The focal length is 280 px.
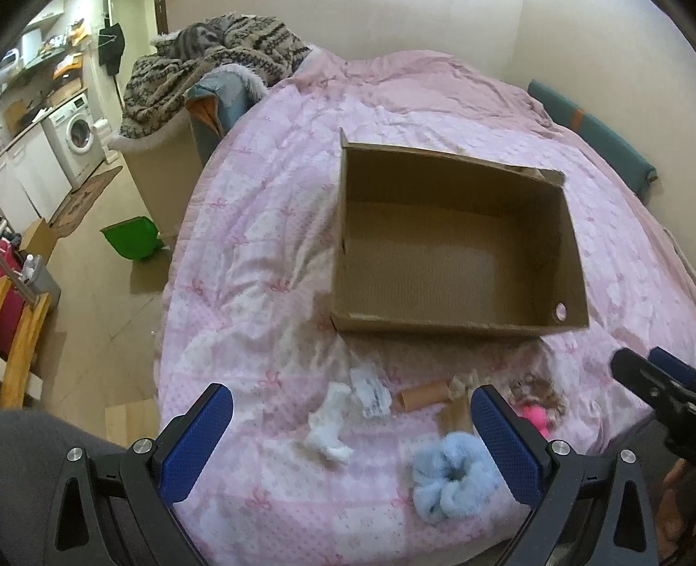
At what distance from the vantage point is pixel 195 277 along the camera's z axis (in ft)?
1.119

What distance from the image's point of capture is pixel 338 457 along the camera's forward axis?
21.0cm

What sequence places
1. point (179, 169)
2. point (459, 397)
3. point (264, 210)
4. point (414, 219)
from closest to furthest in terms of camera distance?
1. point (459, 397)
2. point (414, 219)
3. point (264, 210)
4. point (179, 169)

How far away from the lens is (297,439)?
23.7 cm

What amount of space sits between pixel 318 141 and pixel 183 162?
415 millimetres

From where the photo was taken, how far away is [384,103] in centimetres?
88.3

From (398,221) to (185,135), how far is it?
2.024ft

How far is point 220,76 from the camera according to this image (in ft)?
1.411

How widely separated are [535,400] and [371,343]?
0.650ft

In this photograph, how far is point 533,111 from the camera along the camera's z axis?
975 millimetres

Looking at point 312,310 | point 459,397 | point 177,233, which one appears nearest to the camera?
point 459,397

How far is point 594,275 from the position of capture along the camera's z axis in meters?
0.379

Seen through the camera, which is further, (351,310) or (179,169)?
(179,169)

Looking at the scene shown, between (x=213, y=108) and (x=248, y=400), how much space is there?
1.640 feet

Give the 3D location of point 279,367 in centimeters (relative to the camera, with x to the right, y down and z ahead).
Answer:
(-7.1, 8.6, 27.9)

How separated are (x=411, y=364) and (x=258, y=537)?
236 millimetres

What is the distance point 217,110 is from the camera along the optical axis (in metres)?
0.425

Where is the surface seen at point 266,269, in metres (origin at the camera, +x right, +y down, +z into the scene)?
(-0.106, -0.018, 0.360)

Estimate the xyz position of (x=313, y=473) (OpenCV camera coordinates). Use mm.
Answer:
(-31, 170, 212)

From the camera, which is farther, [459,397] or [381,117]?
[381,117]

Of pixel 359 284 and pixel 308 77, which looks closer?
pixel 359 284

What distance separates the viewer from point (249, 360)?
282mm

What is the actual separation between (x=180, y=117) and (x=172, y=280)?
1.627 ft
